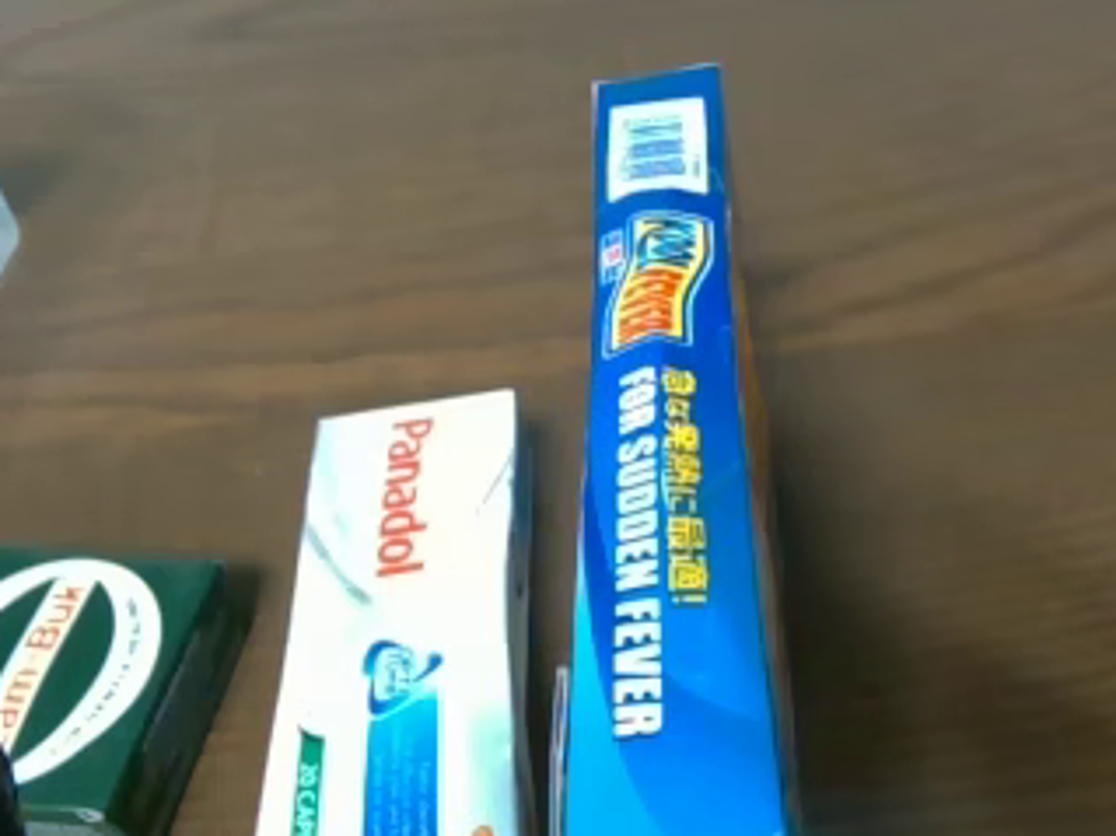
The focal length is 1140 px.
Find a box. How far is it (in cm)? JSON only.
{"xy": [393, 816], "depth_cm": 20.9}
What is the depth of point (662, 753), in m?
0.130
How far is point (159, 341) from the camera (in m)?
0.351
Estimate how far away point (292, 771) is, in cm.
21.7
